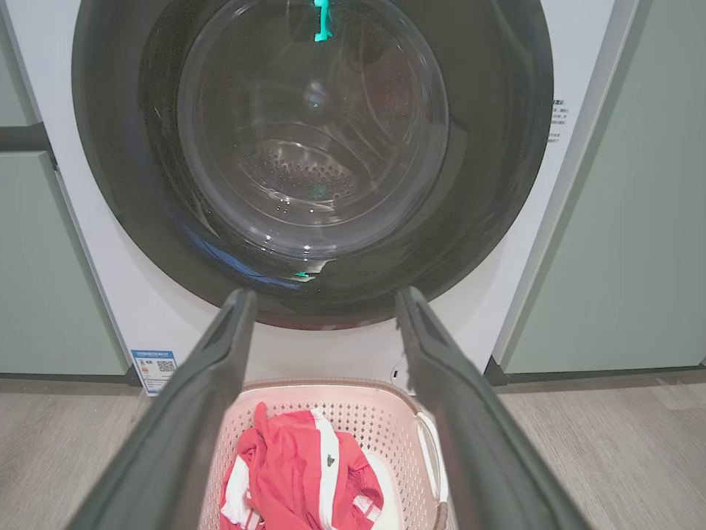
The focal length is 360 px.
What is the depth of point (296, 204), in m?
0.487
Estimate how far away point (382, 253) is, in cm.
47.3
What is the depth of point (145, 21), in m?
0.337
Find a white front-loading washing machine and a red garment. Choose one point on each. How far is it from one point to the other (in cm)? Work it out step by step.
White front-loading washing machine: at (309, 144), depth ~ 44.5 cm
Red garment: at (312, 488), depth ~ 46.0 cm
Offset in the image plane ~ 43.4 cm
Depth offset = 46.0 - 44.5 = 1.5 cm
Total distance = sqrt(offset in the image plane**2 + depth offset**2) = sqrt(43.4**2 + 1.5**2) = 43.4 cm
